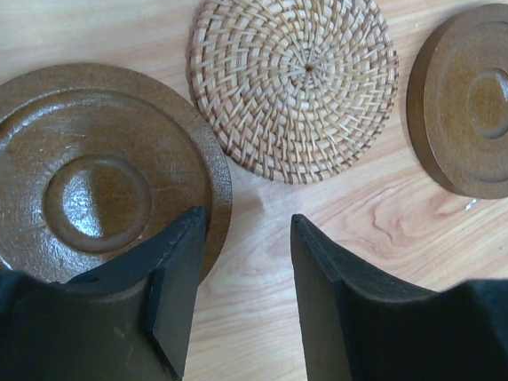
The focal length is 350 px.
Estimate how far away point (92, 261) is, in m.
0.14
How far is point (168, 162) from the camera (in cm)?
14.6
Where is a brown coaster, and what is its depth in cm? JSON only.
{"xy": [467, 81], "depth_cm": 19.0}
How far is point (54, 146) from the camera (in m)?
0.13
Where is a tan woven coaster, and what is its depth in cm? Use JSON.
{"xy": [293, 57], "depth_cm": 16.4}
